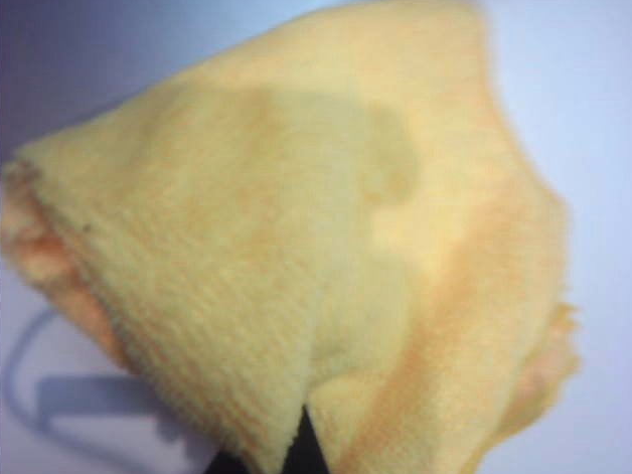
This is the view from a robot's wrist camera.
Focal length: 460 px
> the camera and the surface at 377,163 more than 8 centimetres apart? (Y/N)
Y
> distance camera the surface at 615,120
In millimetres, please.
Its depth is about 177 millimetres.
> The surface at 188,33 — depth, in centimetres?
Estimated at 15.6 centimetres.
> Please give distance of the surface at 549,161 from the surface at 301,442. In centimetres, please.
Around 14.9 centimetres, point to point.
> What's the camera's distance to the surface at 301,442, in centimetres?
Roughly 8.2 centimetres from the viewpoint.
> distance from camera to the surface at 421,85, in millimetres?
I'd say 164 millimetres.
